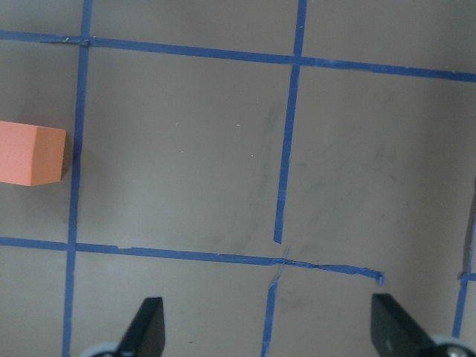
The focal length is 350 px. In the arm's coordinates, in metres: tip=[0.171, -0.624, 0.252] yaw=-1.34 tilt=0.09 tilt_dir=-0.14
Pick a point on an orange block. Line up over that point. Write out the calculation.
Orange block: at (32, 149)
Spot straight below the gripper: (244, 223)
Offset right in the picture ≈ -0.212 m
Offset up in the picture ≈ 0.089 m
Picture right, in the arm's axes = (cos(yaw), sin(yaw)) = (cos(-1.34), sin(-1.34)) = (0.229, -0.973)
Picture up, in the arm's axes = (-sin(yaw), cos(yaw)) = (0.973, 0.229)
Move = offset right × picture right + offset up × picture up = -0.212 × (0.229, -0.973) + 0.089 × (0.973, 0.229) = (0.038, 0.227) m
Goal = tip + move = (0.171, -0.624) + (0.038, 0.227) = (0.209, -0.397) m
Length of the move = √(0.038² + 0.227²) = 0.230 m
Lined up before the move (within 0.02 m)? 0.230 ≥ 0.02, so no
